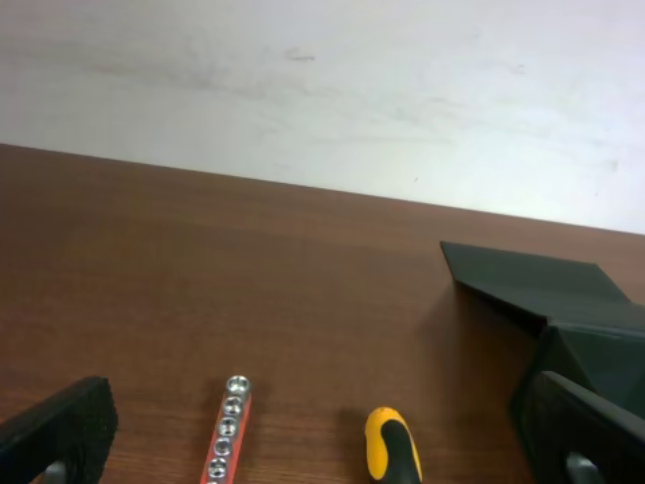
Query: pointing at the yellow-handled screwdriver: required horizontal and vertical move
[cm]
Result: 3.9 centimeters right; 14.0 centimeters down
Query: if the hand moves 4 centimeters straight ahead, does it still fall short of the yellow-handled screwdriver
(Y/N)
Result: Y
